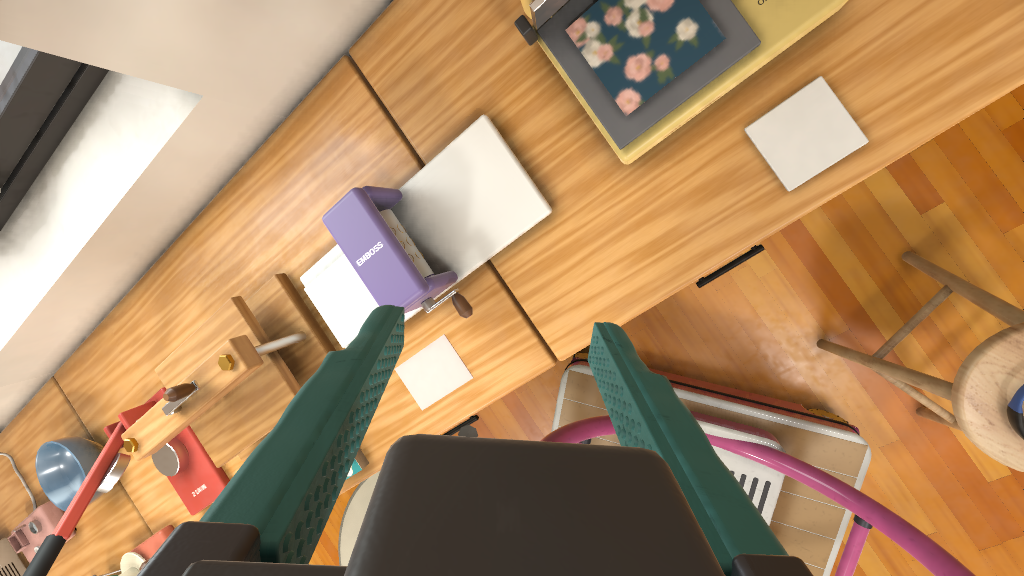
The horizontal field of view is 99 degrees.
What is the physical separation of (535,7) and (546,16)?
0.122m

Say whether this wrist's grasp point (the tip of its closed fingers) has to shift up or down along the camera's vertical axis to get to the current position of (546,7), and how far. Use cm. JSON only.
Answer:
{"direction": "up", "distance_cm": 25.8}

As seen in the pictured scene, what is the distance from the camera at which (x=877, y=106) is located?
0.475m

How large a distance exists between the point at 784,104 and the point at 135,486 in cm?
136.5

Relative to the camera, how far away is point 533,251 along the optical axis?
610mm

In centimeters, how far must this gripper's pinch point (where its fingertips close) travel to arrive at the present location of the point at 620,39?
44.4

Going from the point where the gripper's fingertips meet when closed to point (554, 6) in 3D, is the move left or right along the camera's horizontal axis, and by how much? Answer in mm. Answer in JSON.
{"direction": "right", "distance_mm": 46}

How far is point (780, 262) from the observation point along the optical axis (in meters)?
1.250

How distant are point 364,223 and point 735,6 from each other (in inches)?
18.53

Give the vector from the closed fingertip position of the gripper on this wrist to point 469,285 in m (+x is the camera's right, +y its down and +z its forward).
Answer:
(-0.058, -0.021, 0.478)

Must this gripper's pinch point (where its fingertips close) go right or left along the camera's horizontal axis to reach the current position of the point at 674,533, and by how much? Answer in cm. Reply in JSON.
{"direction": "right", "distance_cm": 1.9}

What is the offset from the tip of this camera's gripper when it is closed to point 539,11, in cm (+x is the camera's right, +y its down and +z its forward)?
(2.8, -24.6, 19.5)

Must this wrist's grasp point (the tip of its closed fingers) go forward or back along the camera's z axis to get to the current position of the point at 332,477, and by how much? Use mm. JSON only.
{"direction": "back", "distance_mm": 75}

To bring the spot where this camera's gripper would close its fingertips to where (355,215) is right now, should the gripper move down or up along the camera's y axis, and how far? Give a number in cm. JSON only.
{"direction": "up", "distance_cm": 10.7}

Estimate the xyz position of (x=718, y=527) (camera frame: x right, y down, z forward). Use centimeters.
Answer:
(3.7, 4.3, 8.0)

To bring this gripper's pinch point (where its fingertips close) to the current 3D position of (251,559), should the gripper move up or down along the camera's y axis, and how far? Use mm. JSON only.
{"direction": "down", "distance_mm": 24}

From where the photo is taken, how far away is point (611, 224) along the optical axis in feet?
1.884

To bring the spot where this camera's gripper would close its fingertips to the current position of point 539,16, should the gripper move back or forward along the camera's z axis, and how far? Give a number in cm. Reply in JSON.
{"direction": "forward", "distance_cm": 22.7}

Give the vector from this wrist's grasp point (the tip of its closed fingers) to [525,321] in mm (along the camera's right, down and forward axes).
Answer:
(25, 31, 463)

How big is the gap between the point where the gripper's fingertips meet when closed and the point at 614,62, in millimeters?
432
